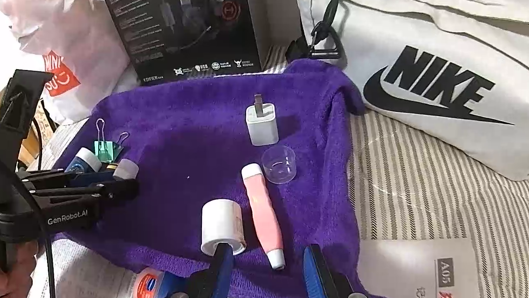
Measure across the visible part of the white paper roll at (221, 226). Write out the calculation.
Actual size ≈ 2.7 cm
Edges: (201, 228), (242, 226)
Size in the image = √((242 − 201)² + (228 − 226)²) = 41 px
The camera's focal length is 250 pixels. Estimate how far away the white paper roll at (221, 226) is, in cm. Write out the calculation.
Distance = focal length × actual size / size in the image = 250 × 2.7 / 41 = 16.5 cm
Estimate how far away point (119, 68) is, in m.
0.334
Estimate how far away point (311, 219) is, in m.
0.181
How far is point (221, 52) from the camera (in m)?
0.313
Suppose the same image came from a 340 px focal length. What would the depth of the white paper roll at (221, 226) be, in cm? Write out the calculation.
Distance = focal length × actual size / size in the image = 340 × 2.7 / 41 = 22.4 cm
